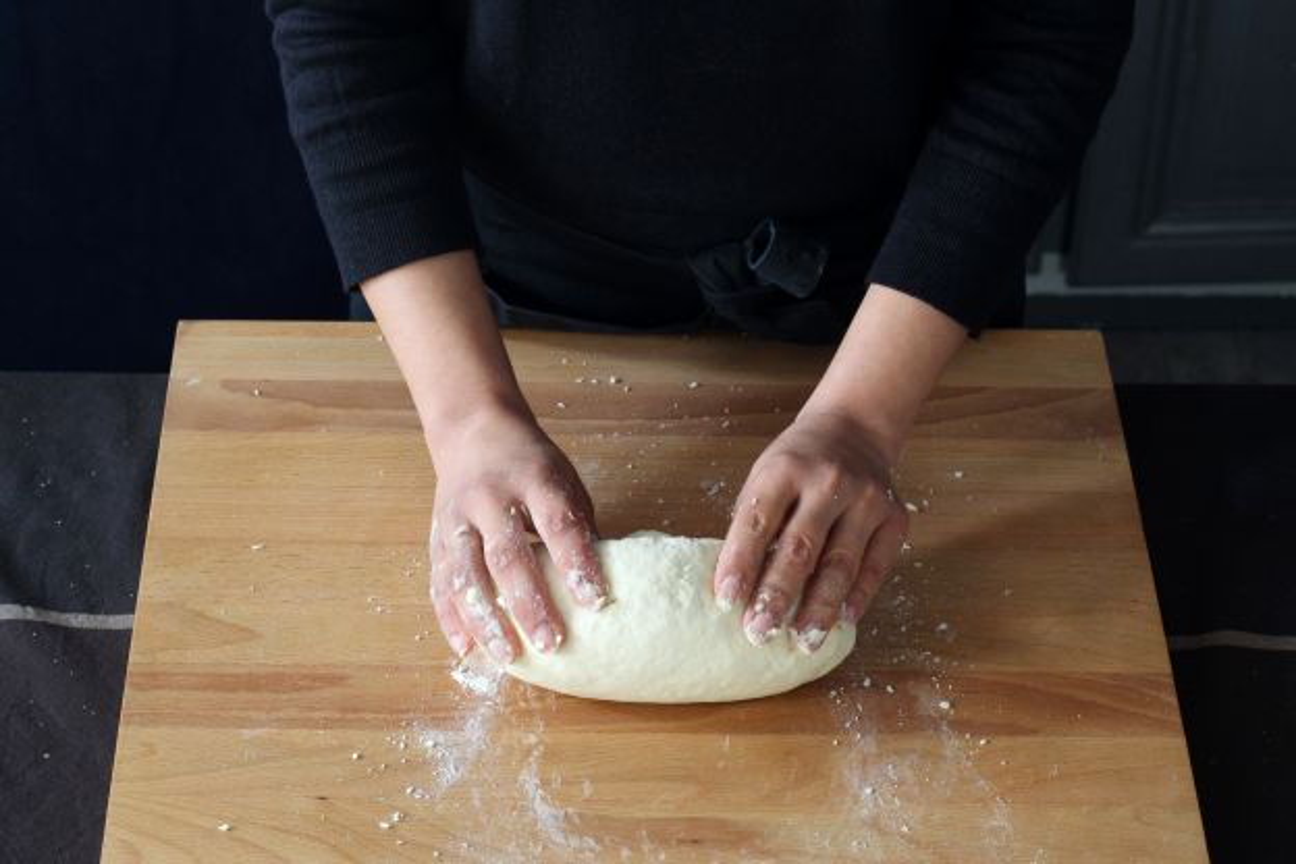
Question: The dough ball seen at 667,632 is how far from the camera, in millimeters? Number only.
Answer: 1421

